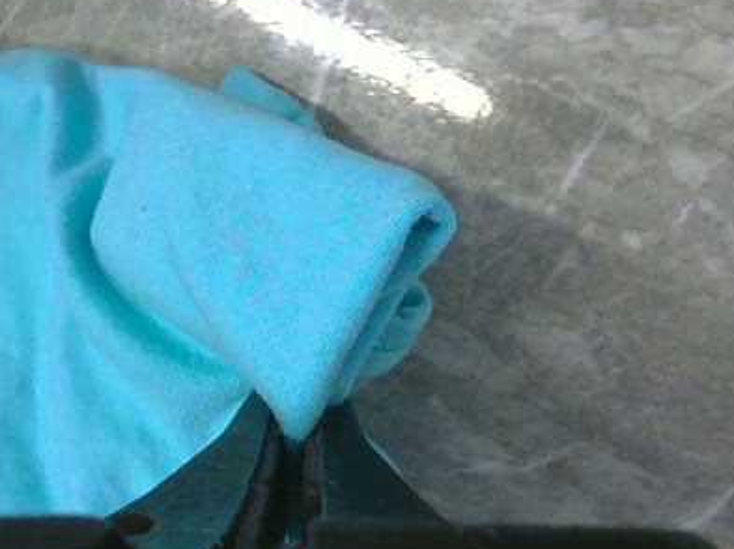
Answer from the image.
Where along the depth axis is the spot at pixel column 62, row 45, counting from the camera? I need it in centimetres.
About 20.1 cm.
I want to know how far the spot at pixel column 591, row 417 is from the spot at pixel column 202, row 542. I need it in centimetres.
12.8 cm
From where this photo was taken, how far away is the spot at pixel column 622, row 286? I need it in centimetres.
16.8 cm or so.
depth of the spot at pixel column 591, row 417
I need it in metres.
It's about 0.174 m away.
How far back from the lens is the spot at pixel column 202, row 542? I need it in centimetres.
6.6 cm from the camera.
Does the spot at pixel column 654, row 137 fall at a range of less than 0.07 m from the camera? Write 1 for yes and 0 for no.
0
